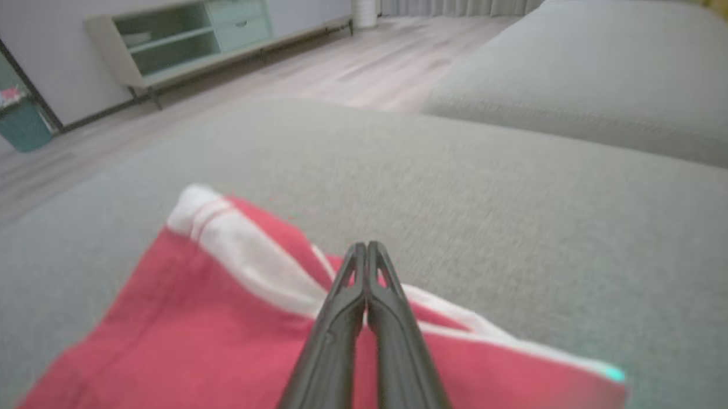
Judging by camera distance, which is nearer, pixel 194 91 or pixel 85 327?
pixel 85 327

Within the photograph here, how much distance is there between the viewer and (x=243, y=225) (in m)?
0.11

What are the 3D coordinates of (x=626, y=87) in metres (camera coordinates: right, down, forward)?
(0.358, -0.160, 0.392)

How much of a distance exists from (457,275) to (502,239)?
0.04 metres

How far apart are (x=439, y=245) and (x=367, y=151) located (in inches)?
5.31

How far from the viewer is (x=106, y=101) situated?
1736 millimetres

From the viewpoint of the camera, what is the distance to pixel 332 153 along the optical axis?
0.28m

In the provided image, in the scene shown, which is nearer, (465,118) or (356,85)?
(465,118)

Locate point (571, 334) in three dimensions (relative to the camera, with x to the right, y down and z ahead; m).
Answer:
(0.088, 0.055, 0.116)

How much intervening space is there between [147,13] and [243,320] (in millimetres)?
2181

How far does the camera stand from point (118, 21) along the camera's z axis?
4.986 feet

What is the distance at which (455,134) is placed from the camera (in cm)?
28.6

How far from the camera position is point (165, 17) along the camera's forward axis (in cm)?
167.6

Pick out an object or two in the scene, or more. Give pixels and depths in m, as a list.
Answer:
- garment (193, 322): 0.102 m

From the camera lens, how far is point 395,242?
17.1 cm

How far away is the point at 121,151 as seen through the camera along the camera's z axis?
131.6 centimetres

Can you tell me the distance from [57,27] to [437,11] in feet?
10.80

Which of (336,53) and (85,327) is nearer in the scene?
(85,327)
